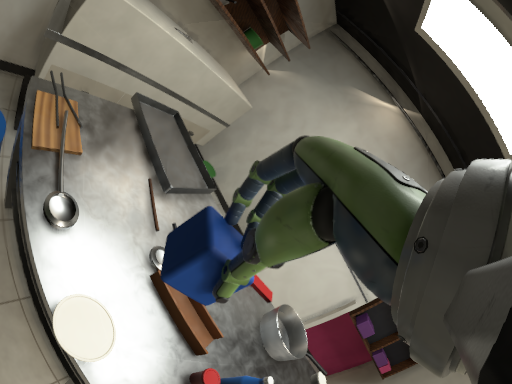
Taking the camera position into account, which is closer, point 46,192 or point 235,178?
point 46,192

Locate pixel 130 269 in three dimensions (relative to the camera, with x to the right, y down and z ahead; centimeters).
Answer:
(-34.8, 21.5, 51.6)

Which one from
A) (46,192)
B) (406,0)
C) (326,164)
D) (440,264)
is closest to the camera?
(440,264)

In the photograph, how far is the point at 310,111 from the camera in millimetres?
2683

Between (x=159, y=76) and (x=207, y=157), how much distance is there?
189.0cm

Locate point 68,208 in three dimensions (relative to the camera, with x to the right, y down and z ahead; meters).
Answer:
(-0.487, 0.043, 0.426)

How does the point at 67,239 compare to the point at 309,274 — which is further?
the point at 309,274

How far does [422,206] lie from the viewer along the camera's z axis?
0.155ft

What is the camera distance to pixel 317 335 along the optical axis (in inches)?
101.32

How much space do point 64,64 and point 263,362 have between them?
1823 mm

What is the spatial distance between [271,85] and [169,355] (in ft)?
10.31

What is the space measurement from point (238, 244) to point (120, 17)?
1352mm

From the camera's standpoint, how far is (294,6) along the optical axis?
1534mm

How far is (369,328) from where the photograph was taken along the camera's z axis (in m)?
1.77

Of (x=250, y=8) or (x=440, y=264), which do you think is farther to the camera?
(x=250, y=8)

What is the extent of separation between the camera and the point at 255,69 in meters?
2.87

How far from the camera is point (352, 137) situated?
8.203 ft

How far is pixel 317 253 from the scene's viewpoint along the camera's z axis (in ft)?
6.39

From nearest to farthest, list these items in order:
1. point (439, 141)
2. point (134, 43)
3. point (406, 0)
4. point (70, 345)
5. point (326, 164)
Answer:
point (326, 164), point (70, 345), point (134, 43), point (406, 0), point (439, 141)

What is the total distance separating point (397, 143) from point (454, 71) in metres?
1.33

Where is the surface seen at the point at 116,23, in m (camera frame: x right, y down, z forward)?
(-0.766, -0.925, 0.782)

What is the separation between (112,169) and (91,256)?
330mm

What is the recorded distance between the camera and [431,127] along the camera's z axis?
208.4cm
